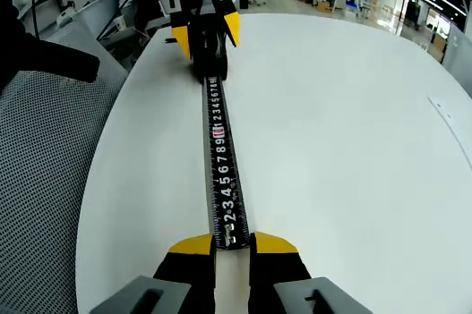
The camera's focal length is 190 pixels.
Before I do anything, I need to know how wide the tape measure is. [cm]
Roughly 2.4 cm.

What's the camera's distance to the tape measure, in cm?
Roughly 14.2 cm.

